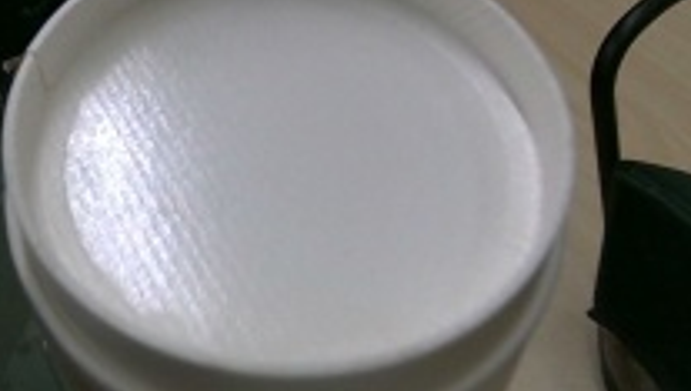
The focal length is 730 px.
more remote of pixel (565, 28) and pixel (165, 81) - Pixel (565, 28).
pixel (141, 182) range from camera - 7.5 centimetres.
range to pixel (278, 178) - 7.7 centimetres.
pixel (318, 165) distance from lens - 7.9 centimetres.
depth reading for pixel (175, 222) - 7.3 centimetres.
